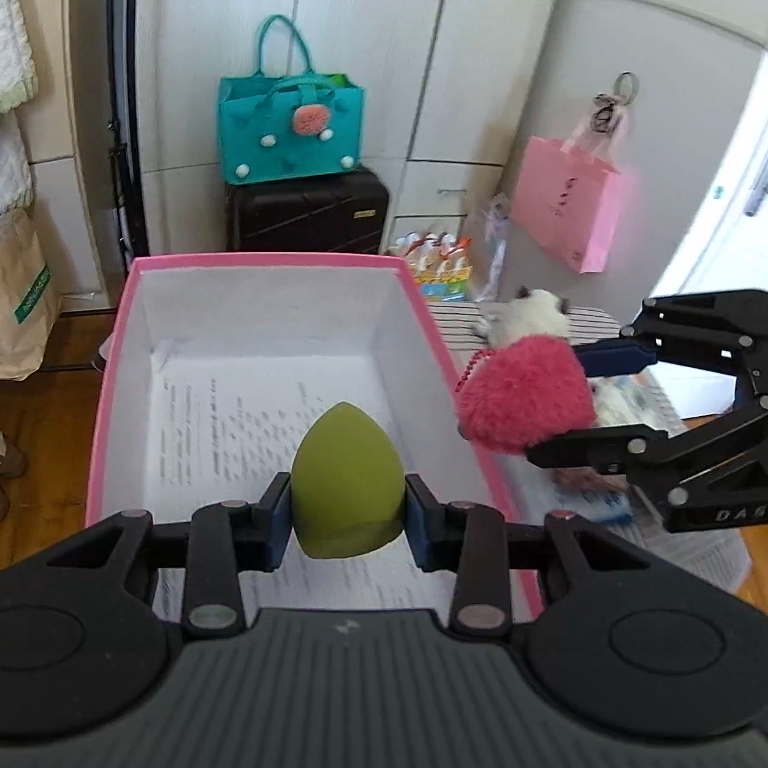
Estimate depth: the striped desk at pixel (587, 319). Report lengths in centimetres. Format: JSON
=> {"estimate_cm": 53}
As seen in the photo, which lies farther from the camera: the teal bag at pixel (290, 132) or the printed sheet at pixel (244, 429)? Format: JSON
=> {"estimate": "teal bag"}
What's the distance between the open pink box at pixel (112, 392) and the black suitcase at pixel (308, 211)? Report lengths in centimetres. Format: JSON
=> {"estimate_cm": 77}
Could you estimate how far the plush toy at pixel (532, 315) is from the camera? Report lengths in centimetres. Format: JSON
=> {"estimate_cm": 41}
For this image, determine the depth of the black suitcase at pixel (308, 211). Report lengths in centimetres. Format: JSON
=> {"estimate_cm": 91}
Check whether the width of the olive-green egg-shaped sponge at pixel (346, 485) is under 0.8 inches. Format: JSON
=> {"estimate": false}
